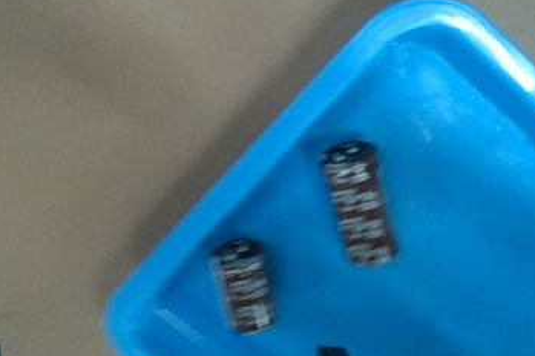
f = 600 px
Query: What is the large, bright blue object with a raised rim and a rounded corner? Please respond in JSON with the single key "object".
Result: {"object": "tray"}
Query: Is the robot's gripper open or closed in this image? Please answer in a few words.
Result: The gripper is not clearly visible.
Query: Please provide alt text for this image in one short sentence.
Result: Two dark brown cylindrical components with pale markings rest in a blue tray on a tan surface.
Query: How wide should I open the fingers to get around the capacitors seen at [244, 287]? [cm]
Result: 3 centimetres
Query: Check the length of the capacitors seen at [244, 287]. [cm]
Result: 5 centimetres
